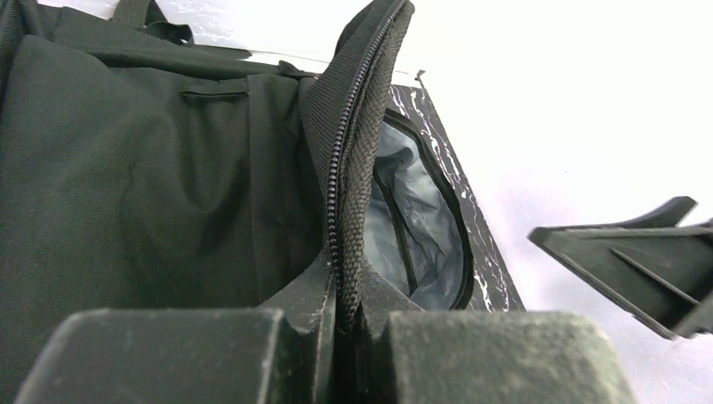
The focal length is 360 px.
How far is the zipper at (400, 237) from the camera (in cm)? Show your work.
Real size ≈ 13.7 cm
Edges: (384, 184), (416, 288)
Size in pixels = √((416 − 384)² + (288 − 184)²) = 109 px
Distance from the camera = focal length × real size ÷ size in pixels = 360 × 13.7 ÷ 109 = 45.2 cm
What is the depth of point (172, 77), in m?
0.27
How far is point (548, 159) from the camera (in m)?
0.62
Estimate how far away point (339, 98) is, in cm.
11.8
